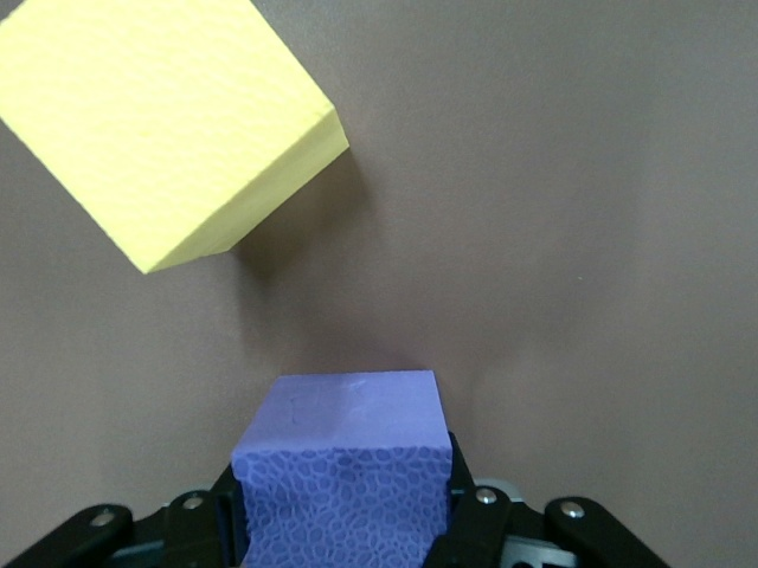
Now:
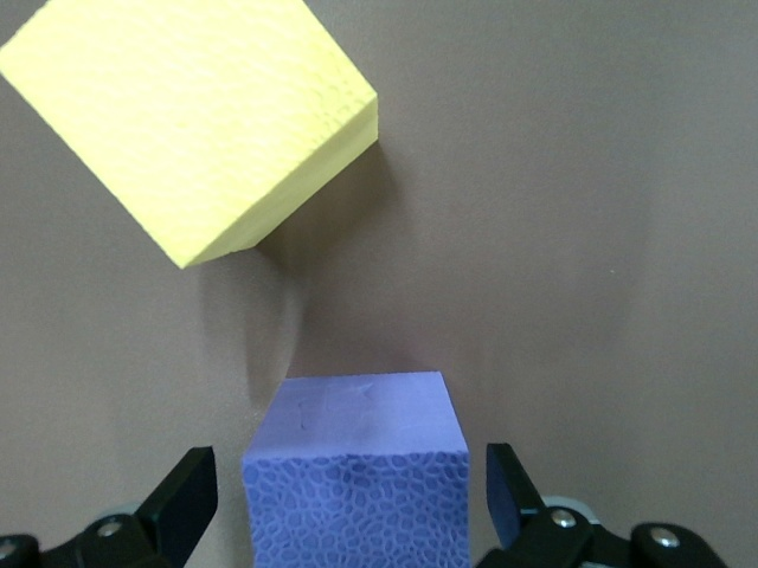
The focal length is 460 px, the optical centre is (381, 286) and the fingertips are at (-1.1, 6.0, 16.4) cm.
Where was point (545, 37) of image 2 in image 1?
[513, 48]
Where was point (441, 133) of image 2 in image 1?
[411, 141]
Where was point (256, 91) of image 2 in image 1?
[216, 103]
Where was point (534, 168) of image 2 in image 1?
[503, 176]
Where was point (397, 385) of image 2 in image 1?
[388, 382]
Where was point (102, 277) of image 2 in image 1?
[78, 279]
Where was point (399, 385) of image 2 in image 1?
[391, 382]
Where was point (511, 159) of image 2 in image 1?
[480, 167]
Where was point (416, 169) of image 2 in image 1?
[387, 176]
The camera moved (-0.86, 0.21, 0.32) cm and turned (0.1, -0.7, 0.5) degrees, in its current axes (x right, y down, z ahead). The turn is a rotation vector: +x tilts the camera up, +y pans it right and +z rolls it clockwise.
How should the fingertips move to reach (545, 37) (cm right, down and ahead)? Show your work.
In image 1: (513, 48)
Lens distortion: small
With the camera's turn undone = (513, 48) rotated by (-0.1, 0.7, -0.5) degrees = (517, 47)
Shift in x = 517 - 545 = -28 px
Pixels from centre = 517 - 381 = 136 px
Depth = (focal length * move right - pixels from centre * move ahead) / shift = (460 * (-0.86) - 136 * 0.32) / (-28) = (-395.6 - 43.52) / (-28) = -439.12 / (-28) = 15.7 cm
Right of the camera = (x - centre x) * depth / focal length = (545 - 381) * 15.7 / 460 = 5.6 cm
Down from the camera = (y - centre y) * depth / focal length = (37 - 286) * 15.7 / 460 = -8.5 cm
Offset = (right, down, depth) - fingertips = (5.6, -8.5, 15.7) - (-1.1, 6.0, 16.4) = (6.7, -14.5, -0.7) cm
Between the fingers? no
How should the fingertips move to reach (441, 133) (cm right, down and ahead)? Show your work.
In image 1: (411, 141)
Lens distortion: small
With the camera's turn undone = (411, 141) rotated by (-0.1, 0.7, -0.5) degrees = (415, 141)
Shift in x = 415 - 441 = -26 px
Pixels from centre = 415 - 381 = 34 px
Depth = (focal length * move right - pixels from centre * move ahead) / shift = (460 * (-0.86) - 34 * 0.32) / (-26) = (-395.6 - 10.88) / (-26) = -406.48 / (-26) = 15.6 cm
Right of the camera = (x - centre x) * depth / focal length = (441 - 381) * 15.6 / 460 = 2.0 cm
Down from the camera = (y - centre y) * depth / focal length = (133 - 286) * 15.6 / 460 = -5.2 cm
Offset = (right, down, depth) - fingertips = (2.0, -5.2, 15.6) - (-1.1, 6.0, 16.4) = (3.1, -11.2, -0.8) cm
Between the fingers? no
